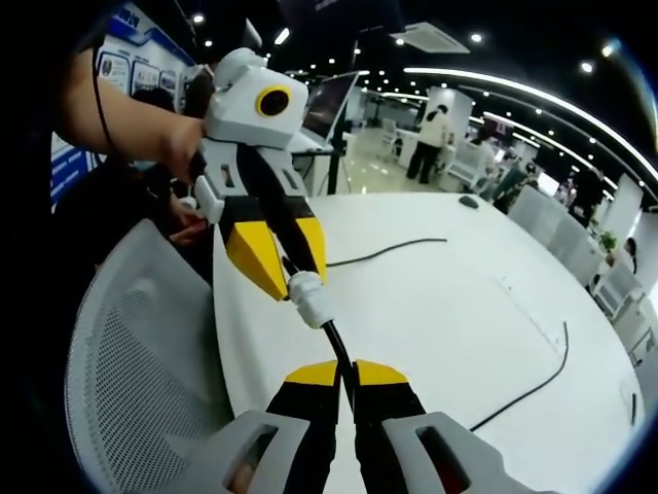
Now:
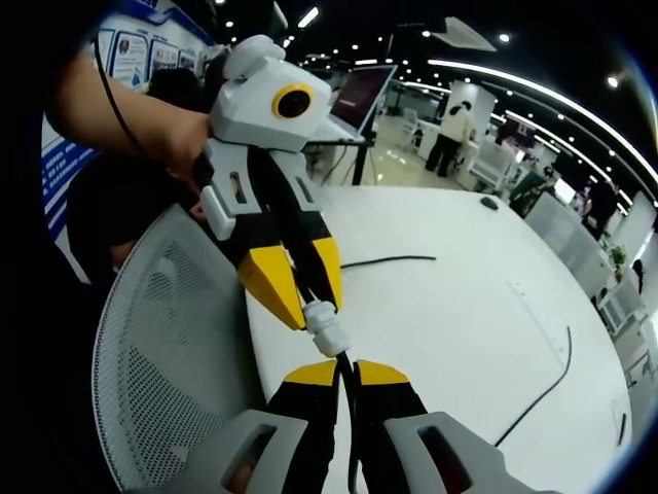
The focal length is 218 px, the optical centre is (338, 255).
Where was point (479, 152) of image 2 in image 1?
[456, 154]
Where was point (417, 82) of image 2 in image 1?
[395, 92]
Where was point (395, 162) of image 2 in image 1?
[377, 173]
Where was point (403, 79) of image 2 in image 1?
[381, 90]
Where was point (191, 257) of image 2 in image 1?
[161, 269]
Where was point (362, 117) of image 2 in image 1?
[329, 126]
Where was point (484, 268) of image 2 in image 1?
[468, 264]
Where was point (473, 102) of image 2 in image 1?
[450, 106]
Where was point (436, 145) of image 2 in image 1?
[416, 153]
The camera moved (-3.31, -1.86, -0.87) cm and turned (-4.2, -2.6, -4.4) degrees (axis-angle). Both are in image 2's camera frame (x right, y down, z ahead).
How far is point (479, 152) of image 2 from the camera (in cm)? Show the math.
Match in image 1: (456, 154)
Lens distortion: too large to triangulate
Depth ≈ 220.2 cm
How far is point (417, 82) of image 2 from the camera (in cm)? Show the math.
Match in image 1: (395, 92)
Lens distortion: too large to triangulate
Depth ≈ 432.1 cm
